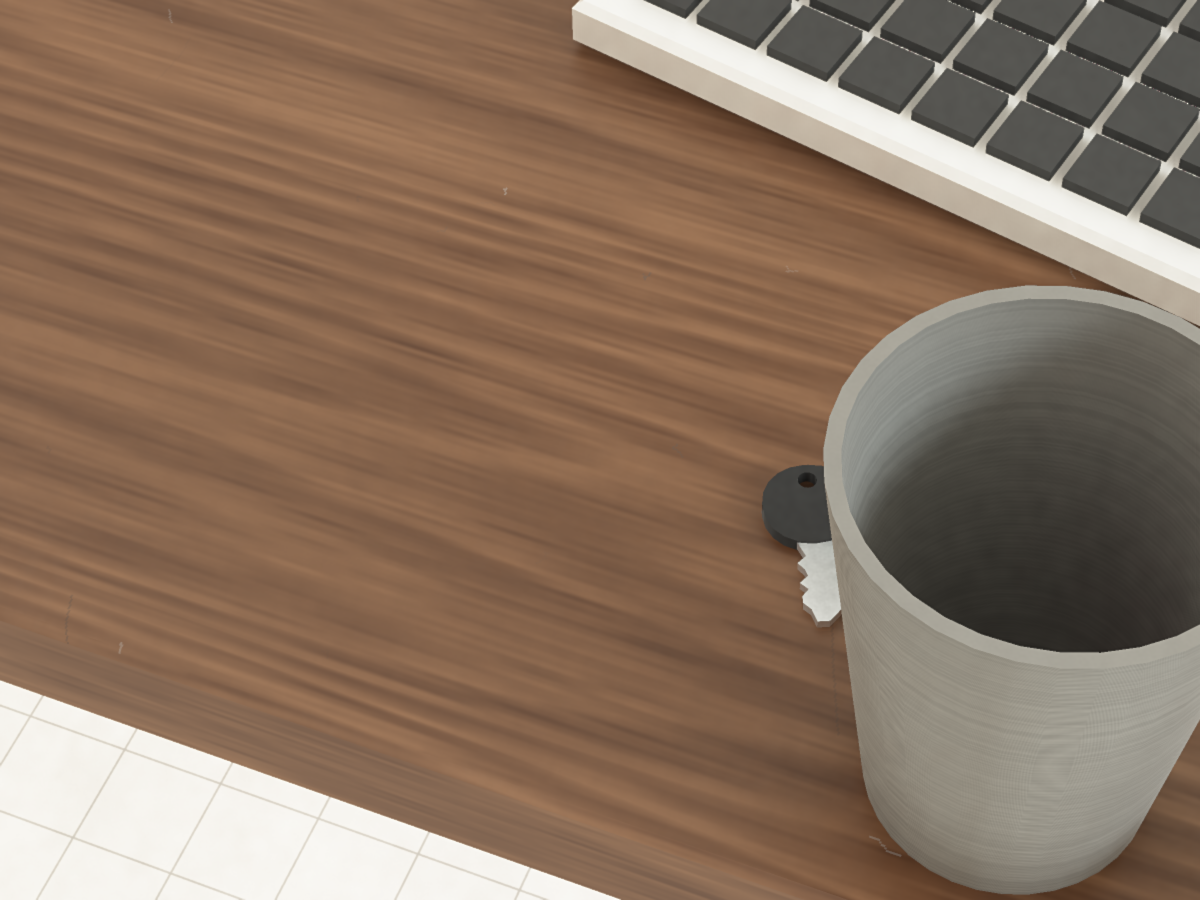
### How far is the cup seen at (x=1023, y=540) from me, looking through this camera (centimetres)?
53.2

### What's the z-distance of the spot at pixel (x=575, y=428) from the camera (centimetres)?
59.5

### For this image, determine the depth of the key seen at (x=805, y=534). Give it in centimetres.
57.3

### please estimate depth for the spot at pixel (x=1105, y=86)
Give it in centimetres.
62.9

